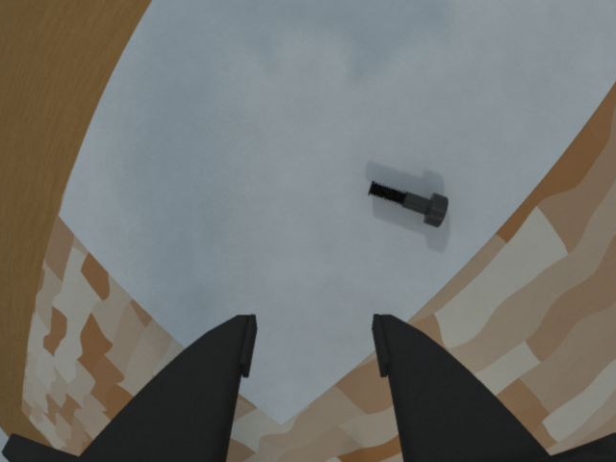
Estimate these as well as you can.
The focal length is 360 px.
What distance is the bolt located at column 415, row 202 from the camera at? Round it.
16 centimetres
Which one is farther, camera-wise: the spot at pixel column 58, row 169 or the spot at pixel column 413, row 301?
the spot at pixel column 58, row 169
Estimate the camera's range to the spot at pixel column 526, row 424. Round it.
18 centimetres
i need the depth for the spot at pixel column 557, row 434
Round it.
18 centimetres
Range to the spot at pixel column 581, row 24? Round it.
12 centimetres
